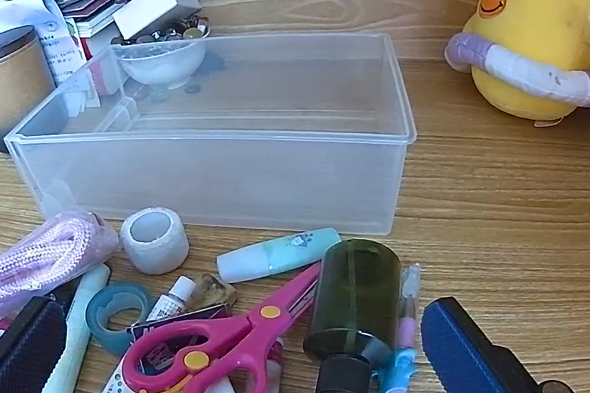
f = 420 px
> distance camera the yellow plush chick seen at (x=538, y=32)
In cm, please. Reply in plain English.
The camera sees the yellow plush chick seen at (x=538, y=32) at a depth of 24.6cm.
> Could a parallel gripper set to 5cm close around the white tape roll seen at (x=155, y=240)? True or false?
True.
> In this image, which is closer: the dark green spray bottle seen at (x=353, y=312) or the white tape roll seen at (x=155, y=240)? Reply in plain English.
Between the white tape roll seen at (x=155, y=240) and the dark green spray bottle seen at (x=353, y=312), the nearer to the camera turns out to be the dark green spray bottle.
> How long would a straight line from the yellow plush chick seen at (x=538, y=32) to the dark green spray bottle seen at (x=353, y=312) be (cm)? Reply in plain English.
The distance separating the yellow plush chick seen at (x=538, y=32) and the dark green spray bottle seen at (x=353, y=312) is roughly 25.5cm.
